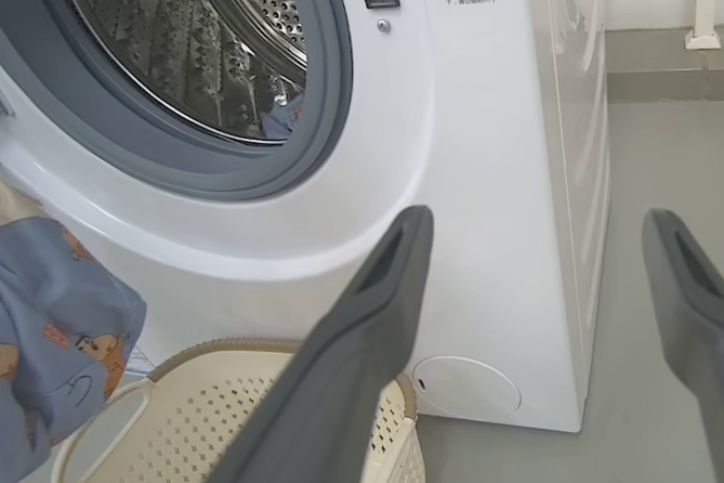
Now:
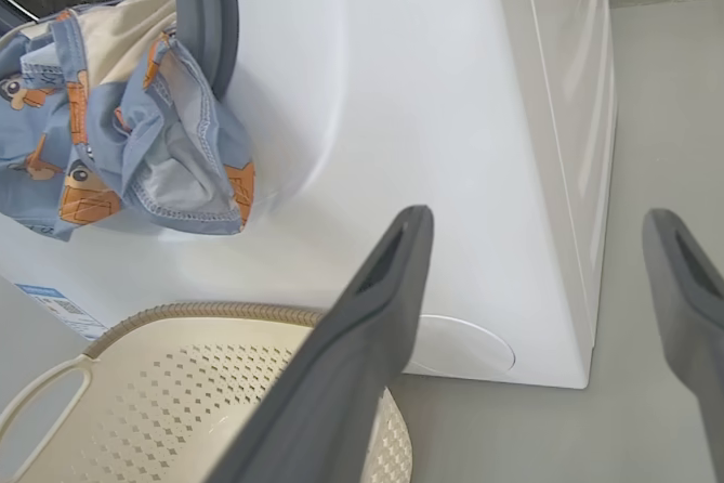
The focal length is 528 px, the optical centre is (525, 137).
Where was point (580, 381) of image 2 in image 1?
[575, 425]
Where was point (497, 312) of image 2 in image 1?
[511, 356]
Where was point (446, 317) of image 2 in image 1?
[463, 358]
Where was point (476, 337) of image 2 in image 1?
[490, 379]
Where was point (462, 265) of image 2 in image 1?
[488, 313]
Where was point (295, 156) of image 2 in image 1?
[368, 217]
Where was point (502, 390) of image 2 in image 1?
[505, 434]
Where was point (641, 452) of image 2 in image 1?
out of view
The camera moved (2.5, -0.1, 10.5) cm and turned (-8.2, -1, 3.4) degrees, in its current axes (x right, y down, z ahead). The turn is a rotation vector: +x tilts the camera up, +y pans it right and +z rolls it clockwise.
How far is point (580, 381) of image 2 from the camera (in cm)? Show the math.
Same point in image 1: (575, 425)
Lens distortion: small
With the camera's turn undone = (575, 425) rotated by (8.2, 1, -3.4) degrees = (595, 331)
Disparity in y = 331 - 381 = -50 px
Pixels from centre = 331 - 137 = 194 px
Depth = (focal length · move down - pixels from centre · move ahead) / disparity = (528 · (-0.1) - 194 · 10.5) / (-50) = (-52.8 - 2037) / (-50) = -2089.8 / (-50) = 41.8 cm
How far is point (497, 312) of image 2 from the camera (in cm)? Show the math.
Same point in image 1: (511, 356)
Lens distortion: small
With the camera's turn undone = (511, 356) rotated by (8.2, 1, -3.4) degrees = (531, 272)
Disparity in y = 272 - 312 = -40 px
Pixels from centre = 272 - 137 = 135 px
Depth = (focal length · move down - pixels from centre · move ahead) / disparity = (528 · (-0.1) - 135 · 10.5) / (-40) = (-52.8 - 1417.5) / (-40) = -1470.3 / (-40) = 36.8 cm
